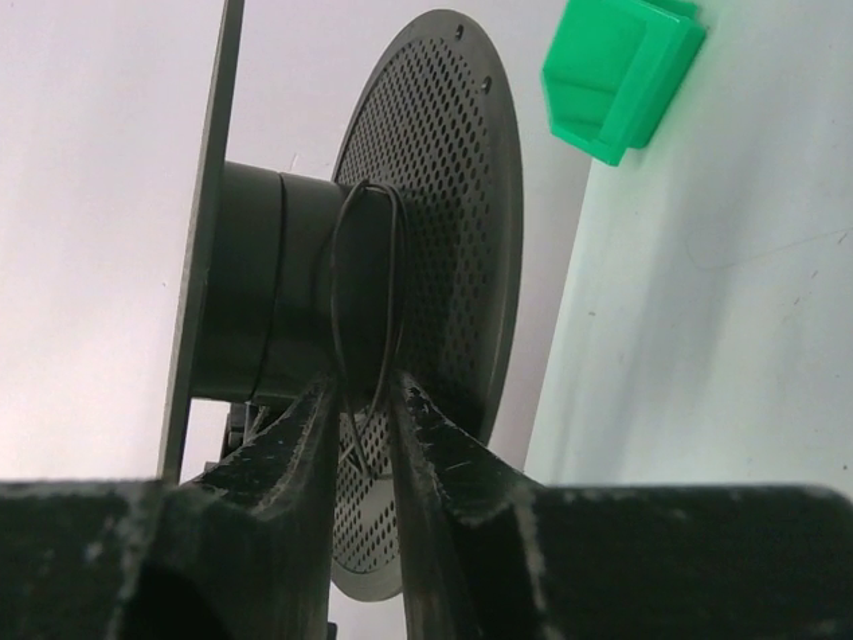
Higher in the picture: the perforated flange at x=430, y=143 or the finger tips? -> The perforated flange at x=430, y=143
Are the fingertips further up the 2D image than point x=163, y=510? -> Yes
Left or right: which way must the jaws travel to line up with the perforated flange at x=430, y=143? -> Right
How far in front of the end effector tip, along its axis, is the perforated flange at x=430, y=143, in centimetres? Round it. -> 6 centimetres
